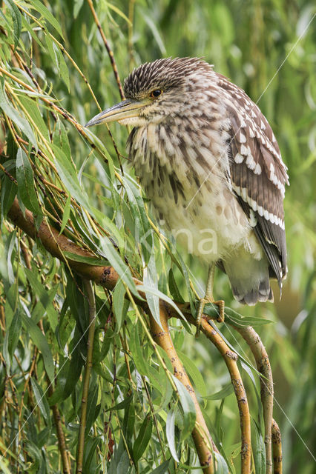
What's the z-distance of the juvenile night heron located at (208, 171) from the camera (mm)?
1193
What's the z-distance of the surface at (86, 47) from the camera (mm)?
1299
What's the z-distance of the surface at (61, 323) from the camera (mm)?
1005
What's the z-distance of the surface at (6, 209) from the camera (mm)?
962
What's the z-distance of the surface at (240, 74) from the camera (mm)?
1653
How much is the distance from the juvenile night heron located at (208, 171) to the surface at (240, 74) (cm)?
50.7
